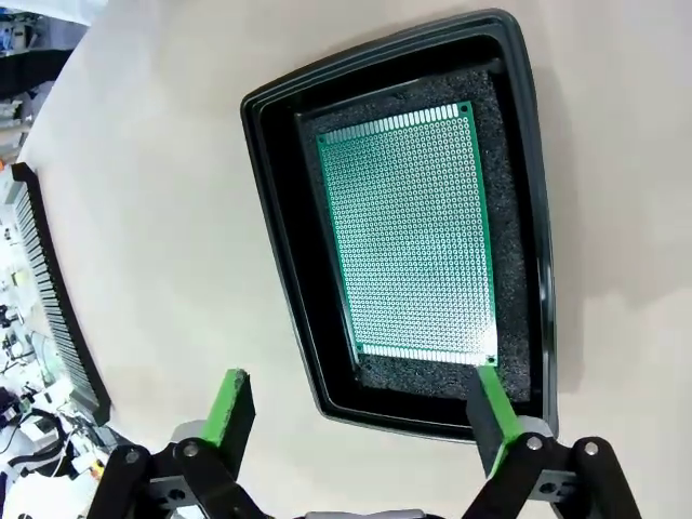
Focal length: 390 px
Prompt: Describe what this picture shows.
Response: A two-fingered gripper with green-tipped black jaws reaches toward a green perforated circuit board lying on dark foam in a black tray on a pale table, with a black slotted rack and clutter off to the left.

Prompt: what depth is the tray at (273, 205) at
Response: 19.6 centimeters

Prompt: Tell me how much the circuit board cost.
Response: I can't tell its price from the photo.

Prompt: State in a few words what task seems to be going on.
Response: Handling a circuit board in a tray

